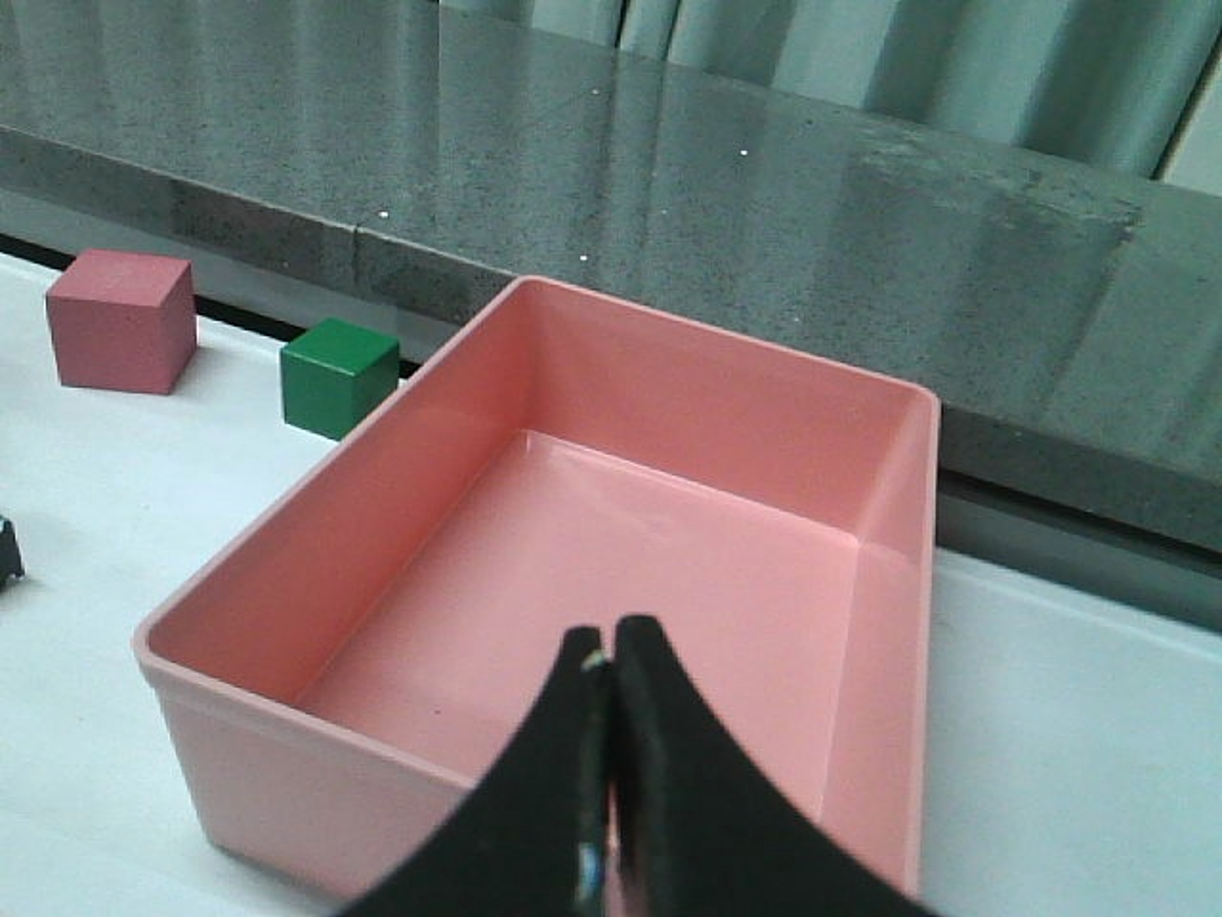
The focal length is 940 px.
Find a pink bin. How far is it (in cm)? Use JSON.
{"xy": [596, 459], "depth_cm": 56.4}
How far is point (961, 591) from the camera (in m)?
0.525
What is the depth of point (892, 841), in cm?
28.6
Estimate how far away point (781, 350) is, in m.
0.504
